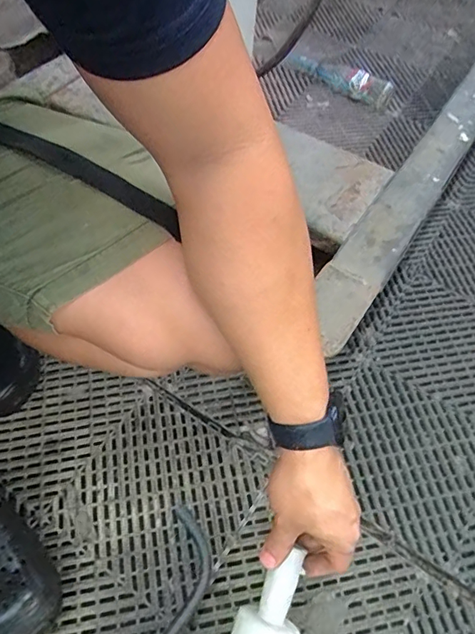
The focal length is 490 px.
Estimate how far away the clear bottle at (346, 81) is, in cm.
108.1
